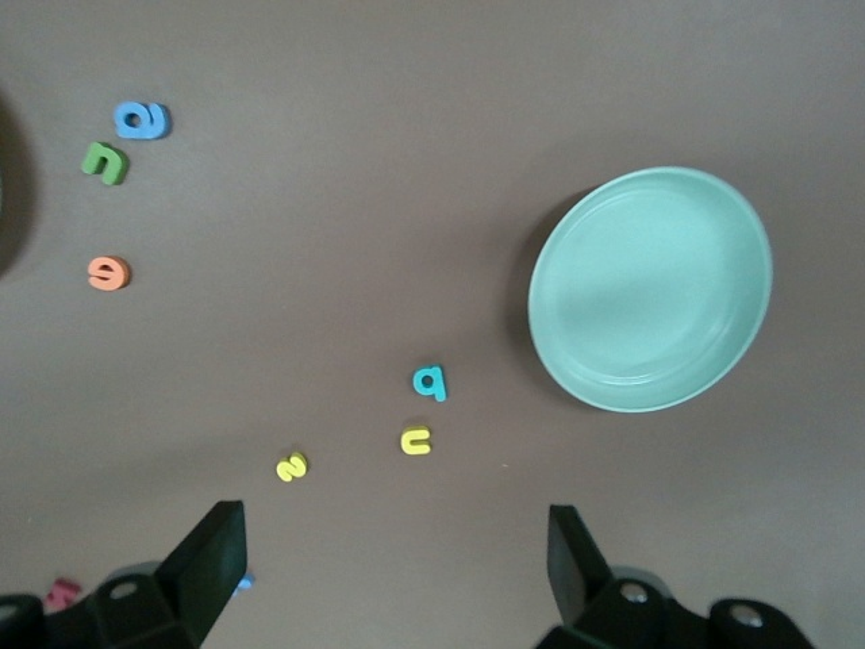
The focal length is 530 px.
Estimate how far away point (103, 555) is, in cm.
46.8
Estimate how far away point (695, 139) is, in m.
0.404
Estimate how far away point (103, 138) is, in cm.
37.2
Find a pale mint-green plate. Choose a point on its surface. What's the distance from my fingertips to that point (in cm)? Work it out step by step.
Where the fingertips would meet: pixel (401, 517), depth ≈ 16.4 cm
Pale mint-green plate: pixel (650, 291), depth ≈ 43.3 cm
Forward = object depth − fingertip depth = 43.3 − 16.4 = 26.9 cm
Right of the fingertips ≈ 18.9 cm
Down from the fingertips ≈ -8.9 cm
Total distance = √(forward² + right² + down²) = √(26.9² + 18.9² + (-8.9)²) = 34.1 cm
